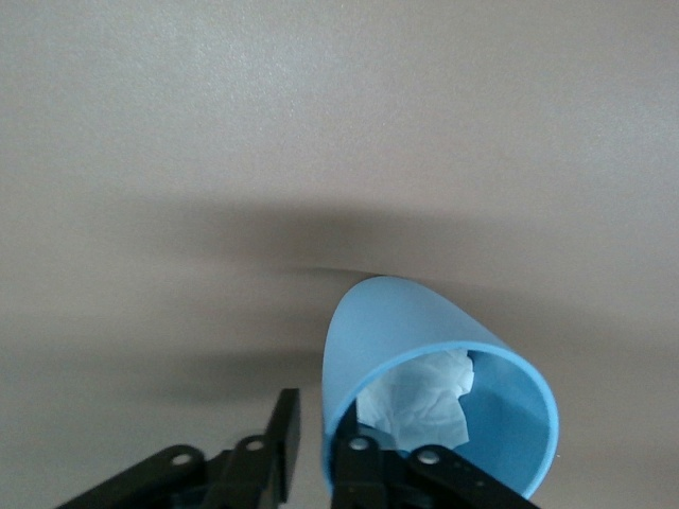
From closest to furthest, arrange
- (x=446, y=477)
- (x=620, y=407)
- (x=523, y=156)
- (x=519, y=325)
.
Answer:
(x=446, y=477)
(x=523, y=156)
(x=519, y=325)
(x=620, y=407)

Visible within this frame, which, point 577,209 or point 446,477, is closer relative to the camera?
point 446,477

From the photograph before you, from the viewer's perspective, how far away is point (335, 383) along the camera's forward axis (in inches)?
5.54

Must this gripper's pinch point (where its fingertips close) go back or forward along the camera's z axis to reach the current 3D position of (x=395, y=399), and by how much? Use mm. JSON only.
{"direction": "forward", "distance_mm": 28}

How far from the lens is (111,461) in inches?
9.34

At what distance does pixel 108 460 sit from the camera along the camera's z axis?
23.7 cm

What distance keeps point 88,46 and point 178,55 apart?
38 mm

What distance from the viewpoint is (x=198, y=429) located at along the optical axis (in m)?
0.239

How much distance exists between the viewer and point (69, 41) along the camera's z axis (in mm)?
180

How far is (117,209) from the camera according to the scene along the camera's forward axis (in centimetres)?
20.1

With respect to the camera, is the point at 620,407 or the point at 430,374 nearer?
the point at 430,374

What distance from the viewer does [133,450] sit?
0.237 m

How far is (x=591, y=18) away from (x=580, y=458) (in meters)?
0.275

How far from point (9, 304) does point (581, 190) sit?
12.27 inches

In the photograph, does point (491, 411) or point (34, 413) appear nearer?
point (491, 411)

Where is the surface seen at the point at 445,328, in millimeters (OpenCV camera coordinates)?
(36, 24, 144)

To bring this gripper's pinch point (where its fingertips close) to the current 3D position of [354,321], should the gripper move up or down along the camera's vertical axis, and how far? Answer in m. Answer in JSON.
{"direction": "up", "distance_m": 0.035}

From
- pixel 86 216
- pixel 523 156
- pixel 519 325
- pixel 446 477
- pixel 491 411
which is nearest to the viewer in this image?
pixel 446 477

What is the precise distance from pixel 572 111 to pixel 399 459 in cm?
20.0

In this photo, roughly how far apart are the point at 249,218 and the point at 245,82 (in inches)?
2.58

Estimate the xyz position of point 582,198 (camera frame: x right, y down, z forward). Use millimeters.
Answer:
(137, -34, 232)

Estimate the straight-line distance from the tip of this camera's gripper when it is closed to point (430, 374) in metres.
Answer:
0.060

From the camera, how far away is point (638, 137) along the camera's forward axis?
22.7 centimetres

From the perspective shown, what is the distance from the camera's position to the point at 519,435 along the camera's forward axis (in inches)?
6.24

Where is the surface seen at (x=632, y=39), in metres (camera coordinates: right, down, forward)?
(0.151, -0.114, 0.212)

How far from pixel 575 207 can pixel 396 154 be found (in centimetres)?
11.0

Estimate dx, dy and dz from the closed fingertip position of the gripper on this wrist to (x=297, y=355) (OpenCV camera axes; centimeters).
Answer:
(-1.6, -0.7, 7.1)
